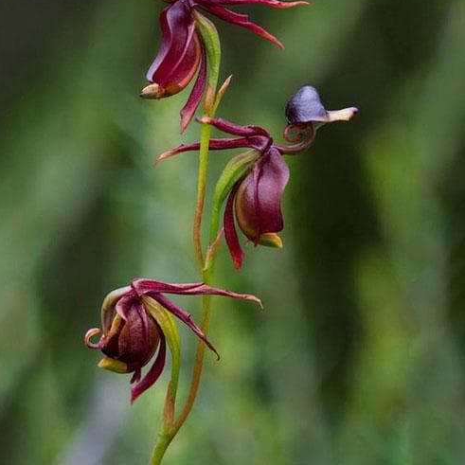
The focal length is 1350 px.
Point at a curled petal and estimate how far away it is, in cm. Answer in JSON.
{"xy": [175, 50], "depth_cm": 13.8}
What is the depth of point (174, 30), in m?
0.14
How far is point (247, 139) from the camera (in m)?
0.14
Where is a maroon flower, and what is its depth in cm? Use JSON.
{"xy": [183, 25], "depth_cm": 13.8}
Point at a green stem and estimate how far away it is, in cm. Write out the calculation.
Pixel: (206, 273)
Opposite edges: (157, 462), (214, 26)
Span in the image = √((214 − 157)² + (462 − 26)²) = 440 px
True span ≈ 4.5 cm
Distance = focal length × true span / span in the image = 1350 × 4.5 / 440 = 13.8 cm
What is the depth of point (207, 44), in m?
0.14
